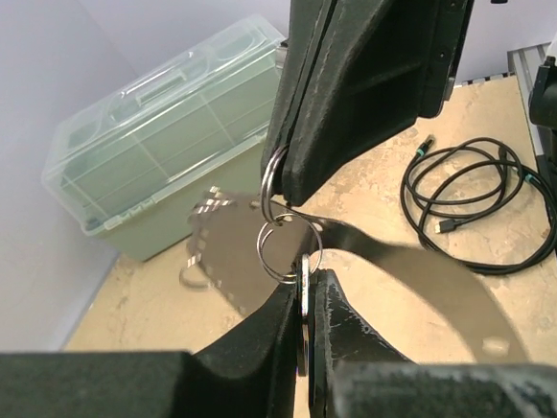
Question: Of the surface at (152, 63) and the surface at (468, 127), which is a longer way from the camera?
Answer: surface at (152, 63)

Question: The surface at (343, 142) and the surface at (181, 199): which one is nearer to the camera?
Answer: surface at (343, 142)

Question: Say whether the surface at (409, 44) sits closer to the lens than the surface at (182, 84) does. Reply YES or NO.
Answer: YES

